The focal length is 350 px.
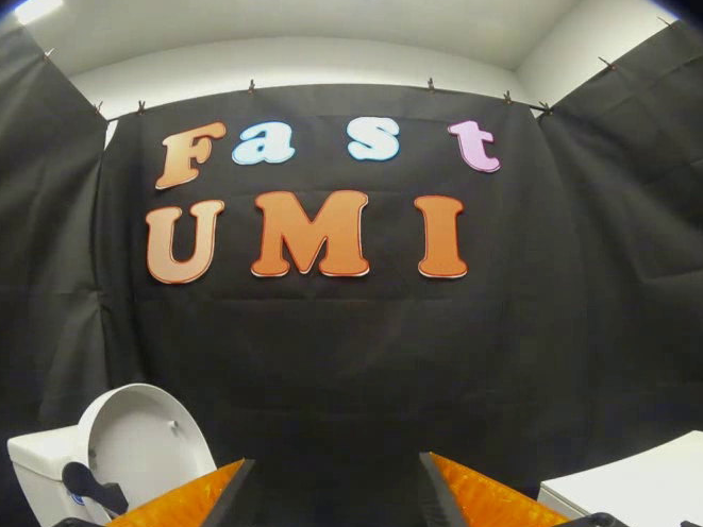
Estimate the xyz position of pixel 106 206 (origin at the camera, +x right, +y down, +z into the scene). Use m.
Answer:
(-1.030, -0.337, 1.217)

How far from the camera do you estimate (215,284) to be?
45.68 inches

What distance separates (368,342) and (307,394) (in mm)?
283

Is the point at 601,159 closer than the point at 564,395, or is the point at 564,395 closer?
the point at 564,395

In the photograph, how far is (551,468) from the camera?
94.5cm

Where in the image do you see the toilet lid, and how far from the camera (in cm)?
(144, 443), 44.8 cm

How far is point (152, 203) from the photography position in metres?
1.263

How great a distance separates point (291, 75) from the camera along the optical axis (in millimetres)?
1550

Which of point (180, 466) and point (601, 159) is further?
point (601, 159)

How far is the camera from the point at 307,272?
116.4 cm

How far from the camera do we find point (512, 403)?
103.2 centimetres

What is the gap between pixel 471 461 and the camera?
38.27 inches

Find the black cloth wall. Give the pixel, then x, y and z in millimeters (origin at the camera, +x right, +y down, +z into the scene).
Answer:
[334, 354], at (-55, 336, 1090)

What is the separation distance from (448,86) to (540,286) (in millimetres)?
1313

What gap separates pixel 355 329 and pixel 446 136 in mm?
975

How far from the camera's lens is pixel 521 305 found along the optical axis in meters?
1.136

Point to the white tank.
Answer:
(42, 475)

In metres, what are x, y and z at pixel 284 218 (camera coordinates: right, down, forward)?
(-0.234, -0.189, 1.217)

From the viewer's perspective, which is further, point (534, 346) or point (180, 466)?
point (534, 346)

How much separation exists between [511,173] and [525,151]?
0.623 feet
